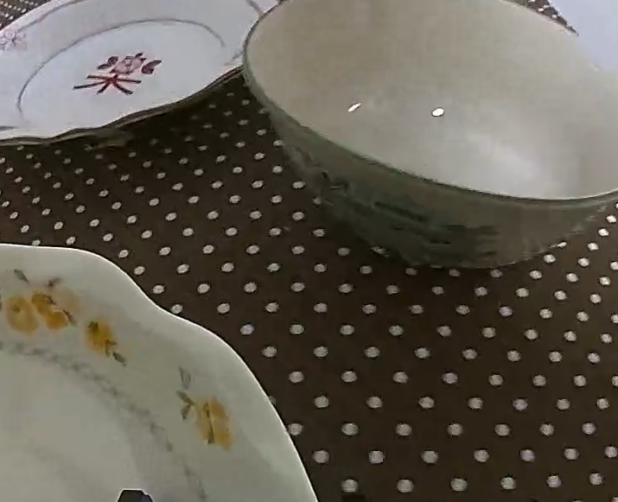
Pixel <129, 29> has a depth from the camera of 0.30 m.
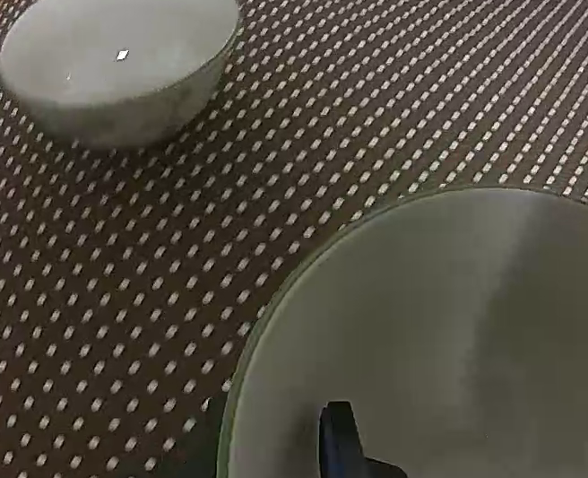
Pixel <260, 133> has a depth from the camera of 0.31 m.
